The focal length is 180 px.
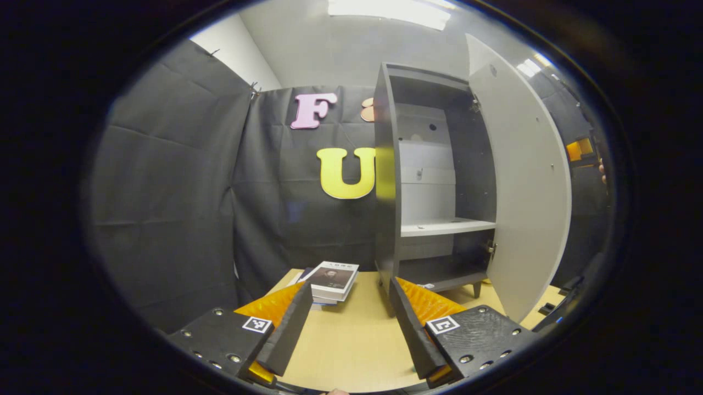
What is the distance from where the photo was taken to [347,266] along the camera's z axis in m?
0.743

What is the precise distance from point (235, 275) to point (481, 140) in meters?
1.481

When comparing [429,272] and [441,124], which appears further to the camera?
[441,124]

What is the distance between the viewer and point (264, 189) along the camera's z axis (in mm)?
933

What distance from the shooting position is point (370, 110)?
1.035m

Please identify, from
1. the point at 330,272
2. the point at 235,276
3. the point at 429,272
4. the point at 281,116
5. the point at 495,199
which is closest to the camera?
the point at 495,199

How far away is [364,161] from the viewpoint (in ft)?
3.196

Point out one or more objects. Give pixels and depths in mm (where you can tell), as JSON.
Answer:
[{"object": "light wooden table", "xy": [351, 340]}, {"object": "single small cabinet", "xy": [433, 181], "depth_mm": 743}]

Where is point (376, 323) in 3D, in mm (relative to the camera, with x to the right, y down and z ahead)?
(88, 463, 430)

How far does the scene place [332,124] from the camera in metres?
1.022

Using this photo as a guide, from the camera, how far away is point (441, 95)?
0.569m

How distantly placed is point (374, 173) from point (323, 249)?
0.570 meters

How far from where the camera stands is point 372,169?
0.967 metres

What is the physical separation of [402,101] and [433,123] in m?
0.201

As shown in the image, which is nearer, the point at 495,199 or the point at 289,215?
the point at 495,199

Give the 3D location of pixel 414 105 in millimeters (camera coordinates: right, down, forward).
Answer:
(337, -552, 745)

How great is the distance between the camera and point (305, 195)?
953mm

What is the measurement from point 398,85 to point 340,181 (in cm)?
63.1
